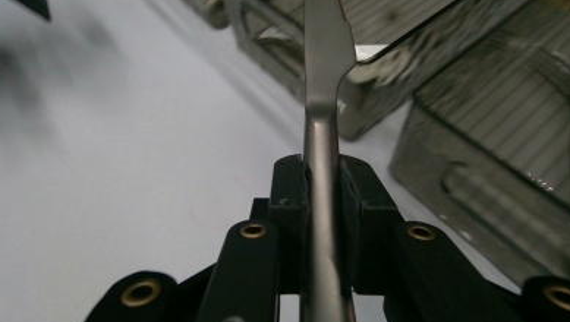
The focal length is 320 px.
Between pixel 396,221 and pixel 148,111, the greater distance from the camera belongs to pixel 148,111.
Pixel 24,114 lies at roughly 0.279 m from the camera.
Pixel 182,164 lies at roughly 0.235 m from the camera.
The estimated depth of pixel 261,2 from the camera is 0.201 m.
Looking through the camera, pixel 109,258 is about 0.206 m away.
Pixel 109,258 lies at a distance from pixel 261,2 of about 0.192 m.
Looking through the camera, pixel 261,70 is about 0.273 m away.
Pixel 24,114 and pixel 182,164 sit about 0.166 m from each other.
